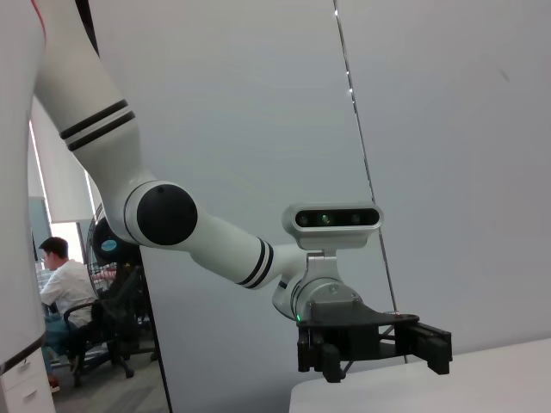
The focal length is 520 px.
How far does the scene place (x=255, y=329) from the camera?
880 millimetres

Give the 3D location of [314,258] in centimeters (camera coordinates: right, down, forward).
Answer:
(3.4, 5.2, 52.9)

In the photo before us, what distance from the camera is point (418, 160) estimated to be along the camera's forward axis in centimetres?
83.6

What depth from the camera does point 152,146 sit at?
2.836ft

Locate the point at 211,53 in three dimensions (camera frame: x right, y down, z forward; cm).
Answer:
(-11.3, -25.0, 84.9)

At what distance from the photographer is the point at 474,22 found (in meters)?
0.824

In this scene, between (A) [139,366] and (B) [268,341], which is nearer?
(B) [268,341]

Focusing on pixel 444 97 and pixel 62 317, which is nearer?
pixel 444 97

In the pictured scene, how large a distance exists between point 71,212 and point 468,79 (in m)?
3.235

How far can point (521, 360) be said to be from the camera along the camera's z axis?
0.782 metres

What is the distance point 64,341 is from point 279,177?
8.878ft

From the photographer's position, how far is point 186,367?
2.921 feet

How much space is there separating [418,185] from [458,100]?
0.480 ft

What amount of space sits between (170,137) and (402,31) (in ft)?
1.339

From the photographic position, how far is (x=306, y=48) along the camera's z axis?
0.837 m

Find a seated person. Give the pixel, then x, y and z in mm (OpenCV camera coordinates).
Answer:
(60, 284), at (-1275, 443, 3039)

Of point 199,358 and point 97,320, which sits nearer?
point 199,358

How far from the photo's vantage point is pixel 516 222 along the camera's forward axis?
2.741 feet
